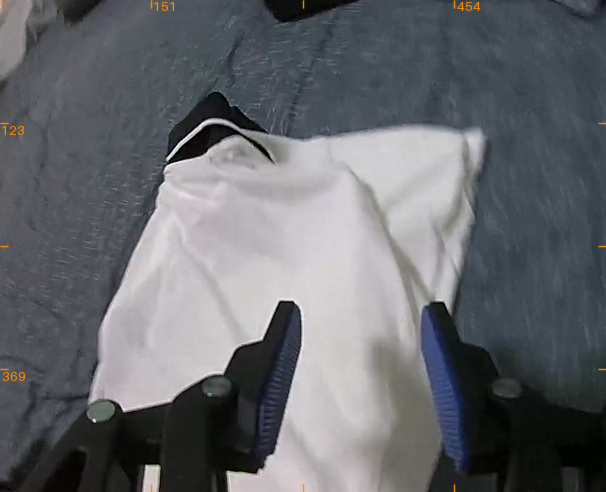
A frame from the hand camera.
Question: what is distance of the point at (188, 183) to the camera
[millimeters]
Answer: approximately 252 mm

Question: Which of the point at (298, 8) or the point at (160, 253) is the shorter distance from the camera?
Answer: the point at (160, 253)

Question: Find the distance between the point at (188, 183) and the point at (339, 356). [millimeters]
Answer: approximately 148 mm

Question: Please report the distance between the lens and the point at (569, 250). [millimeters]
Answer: approximately 167 mm

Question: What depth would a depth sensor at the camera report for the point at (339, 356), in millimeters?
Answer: approximately 186 mm

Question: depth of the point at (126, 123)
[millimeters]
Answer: approximately 409 mm

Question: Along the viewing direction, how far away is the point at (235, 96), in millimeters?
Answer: approximately 343 mm

